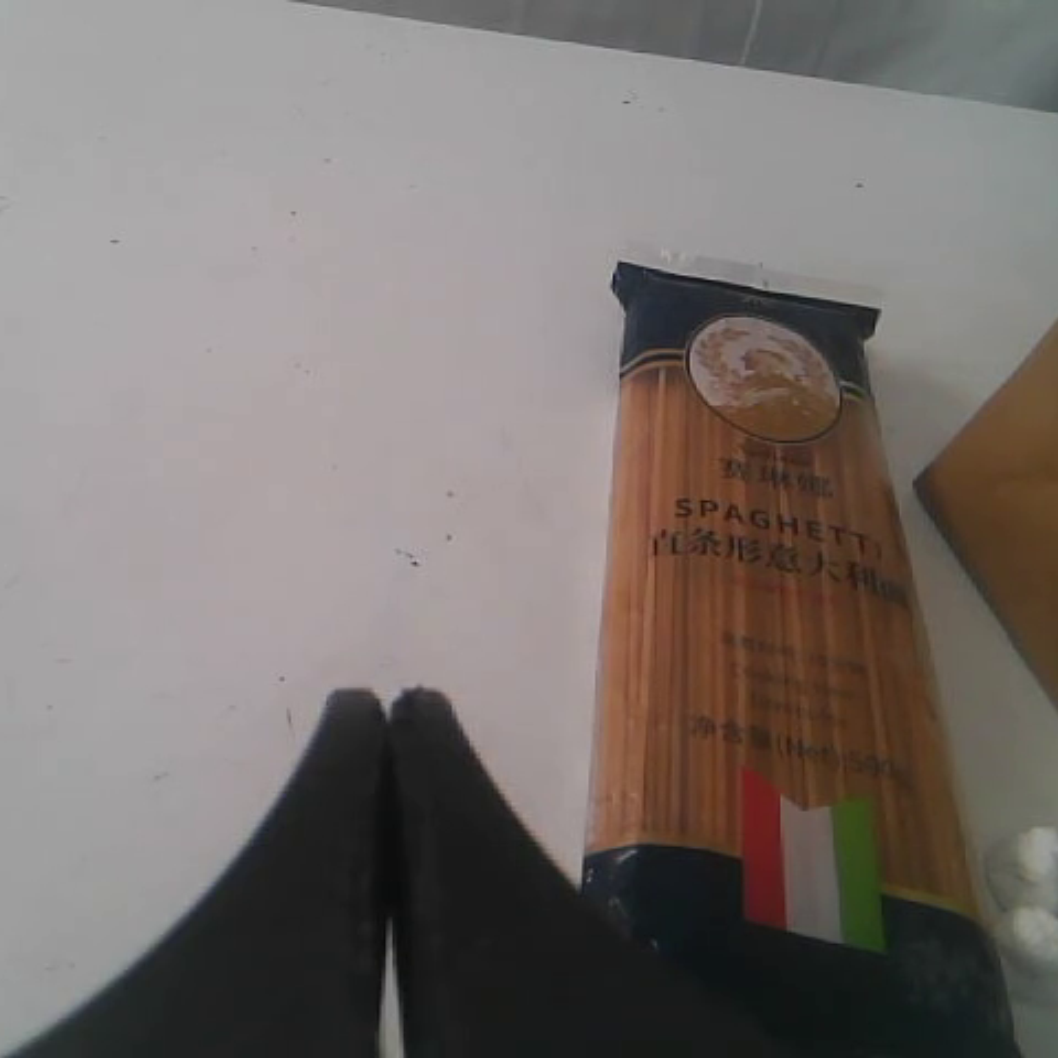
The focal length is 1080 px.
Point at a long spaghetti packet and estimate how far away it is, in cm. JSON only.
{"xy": [774, 838], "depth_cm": 24.2}
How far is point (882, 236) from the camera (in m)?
0.515
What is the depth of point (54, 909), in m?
0.244
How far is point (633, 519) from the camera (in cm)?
32.6
